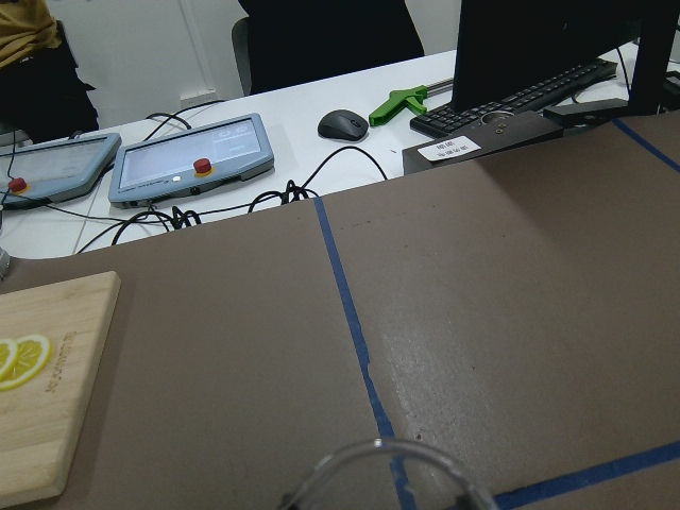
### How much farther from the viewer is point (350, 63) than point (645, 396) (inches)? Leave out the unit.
38.8

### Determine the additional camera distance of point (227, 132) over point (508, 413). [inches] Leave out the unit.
24.7

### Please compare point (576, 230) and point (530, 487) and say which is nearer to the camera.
point (530, 487)

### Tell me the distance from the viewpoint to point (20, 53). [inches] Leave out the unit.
53.2

